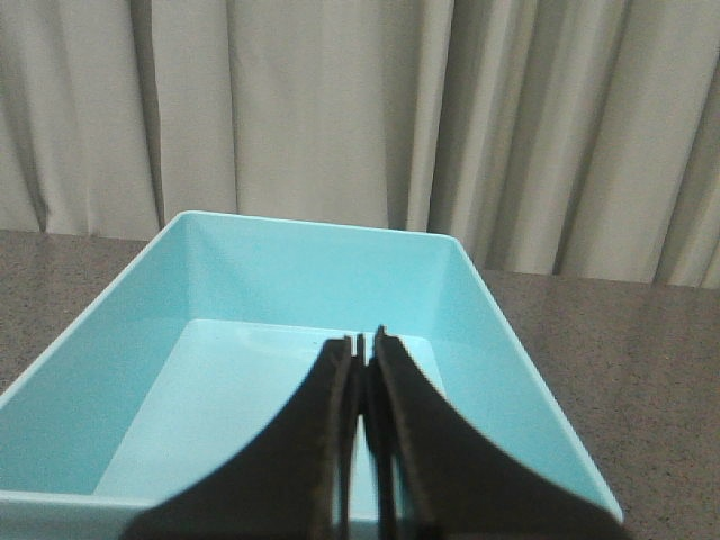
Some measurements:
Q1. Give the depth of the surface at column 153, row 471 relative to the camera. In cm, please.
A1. ~32.7 cm

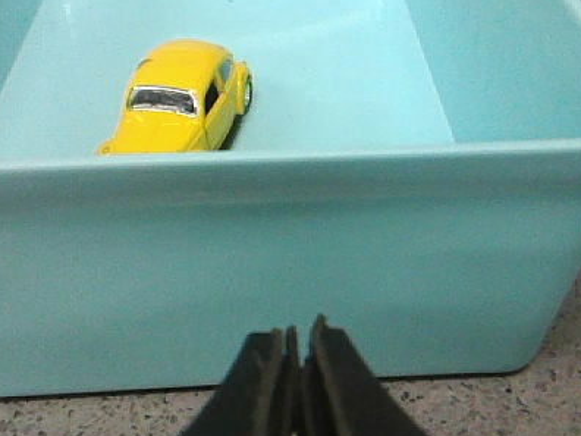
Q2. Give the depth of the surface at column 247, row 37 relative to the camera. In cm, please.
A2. ~40.5 cm

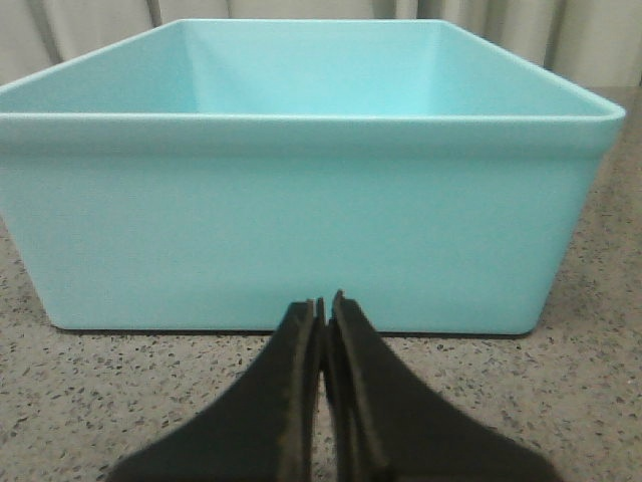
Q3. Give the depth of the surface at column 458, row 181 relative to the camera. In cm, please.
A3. ~17.7 cm

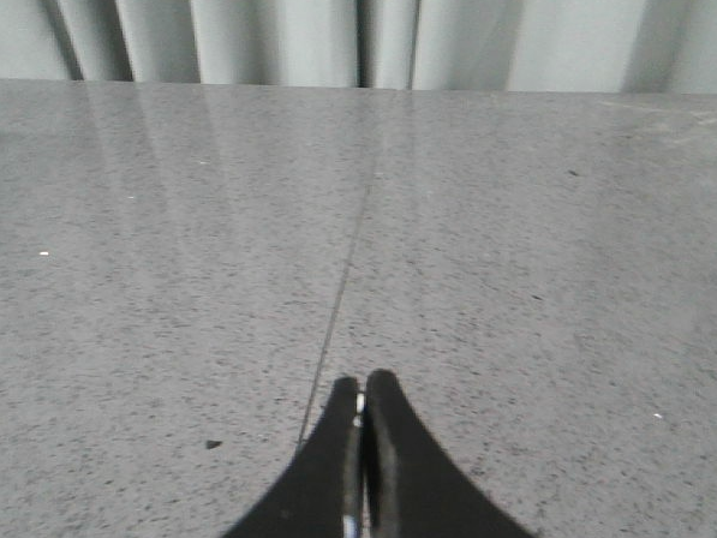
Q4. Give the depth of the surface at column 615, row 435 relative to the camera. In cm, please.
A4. ~28.7 cm

